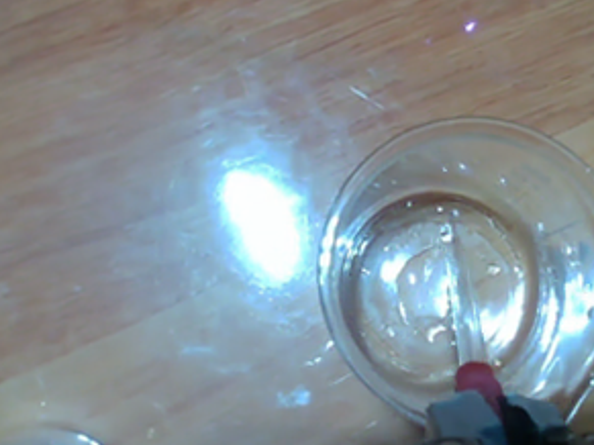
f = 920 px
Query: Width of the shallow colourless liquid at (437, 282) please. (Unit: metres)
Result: 0.069 metres
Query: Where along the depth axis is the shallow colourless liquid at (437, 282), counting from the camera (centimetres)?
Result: 33.1 centimetres
